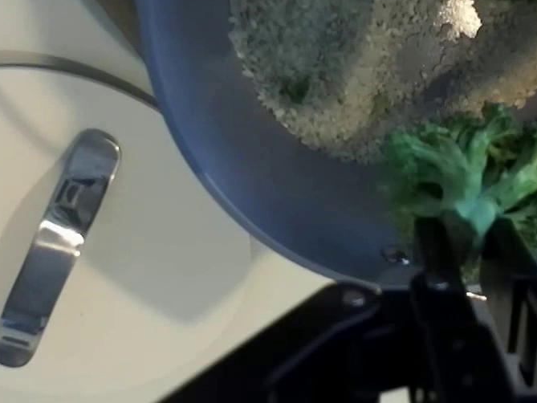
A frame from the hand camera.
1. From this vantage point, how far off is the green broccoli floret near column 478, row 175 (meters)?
~0.171 meters
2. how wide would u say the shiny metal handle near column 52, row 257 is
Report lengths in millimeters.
~23 millimeters
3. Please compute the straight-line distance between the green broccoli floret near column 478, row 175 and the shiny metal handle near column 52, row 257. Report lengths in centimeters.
~22.7 centimeters
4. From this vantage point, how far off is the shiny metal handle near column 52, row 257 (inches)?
~11.6 inches
